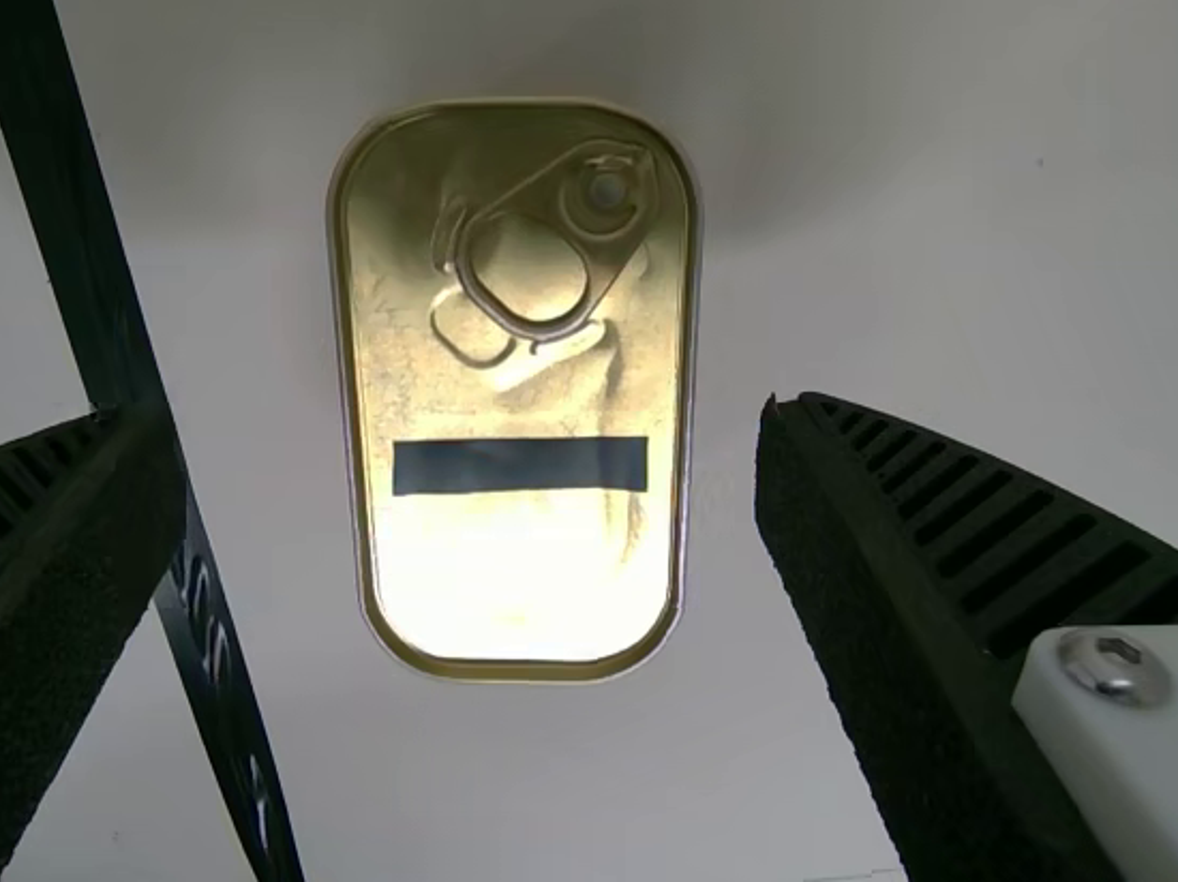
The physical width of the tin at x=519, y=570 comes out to 6cm.
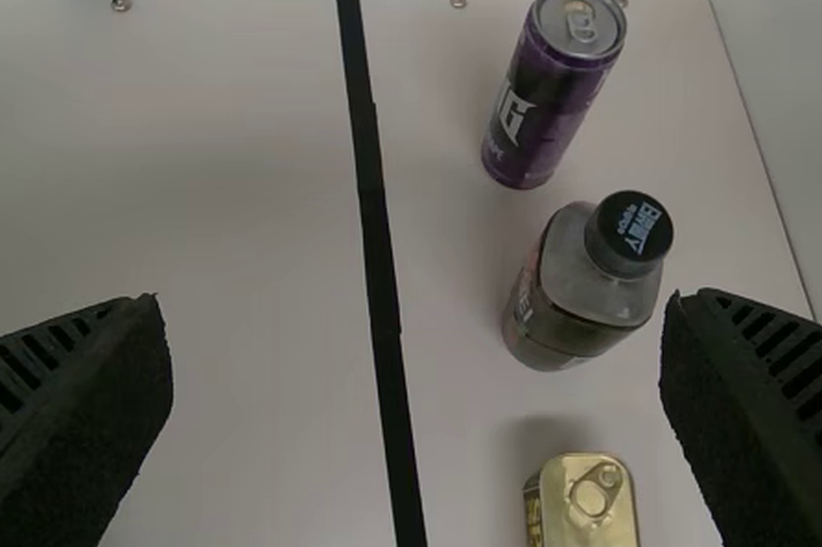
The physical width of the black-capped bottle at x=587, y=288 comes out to 7cm.
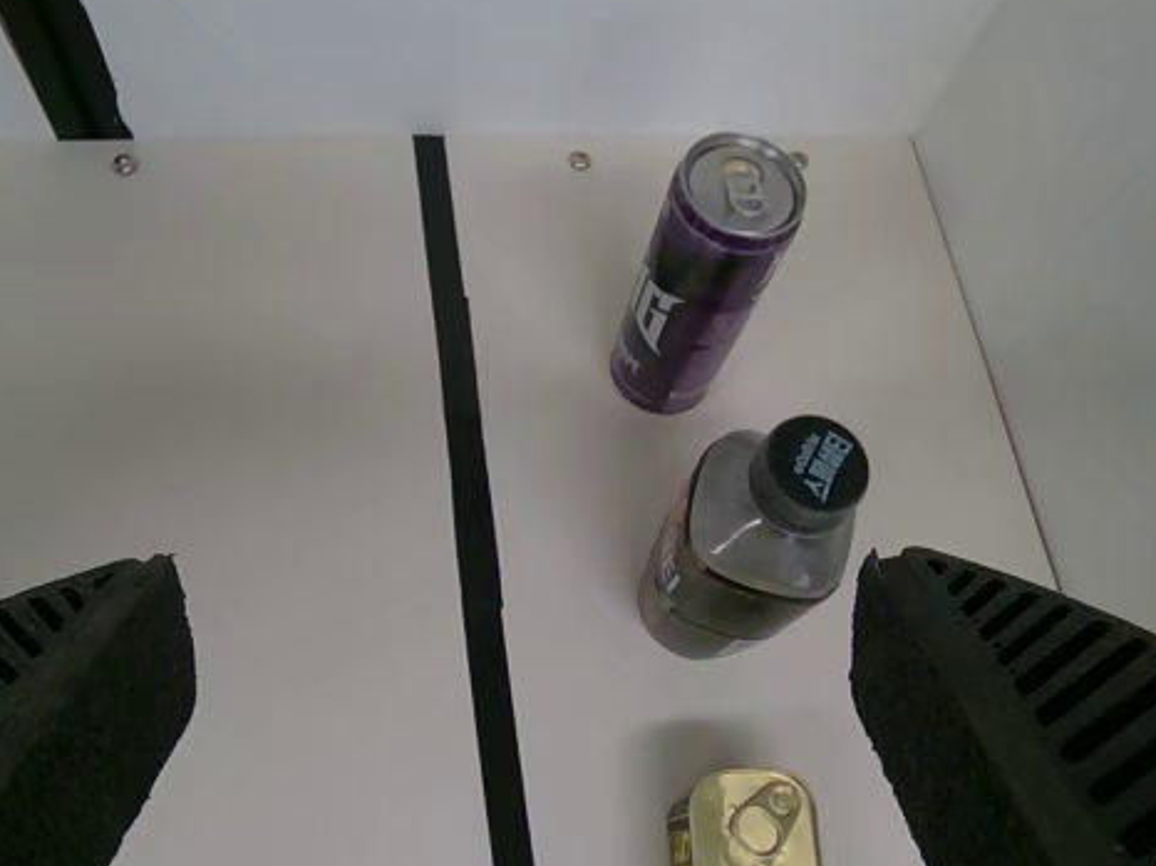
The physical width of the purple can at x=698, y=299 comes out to 5cm.
